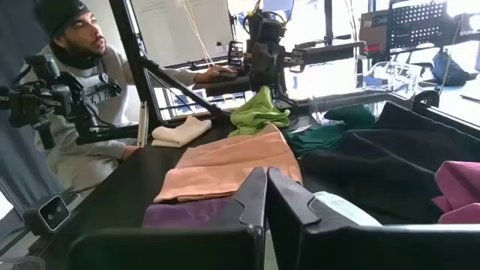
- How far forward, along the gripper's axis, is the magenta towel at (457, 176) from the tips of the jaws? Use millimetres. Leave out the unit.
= 139
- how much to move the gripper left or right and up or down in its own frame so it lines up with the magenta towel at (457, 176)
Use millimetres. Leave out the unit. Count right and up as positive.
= (222, -79)
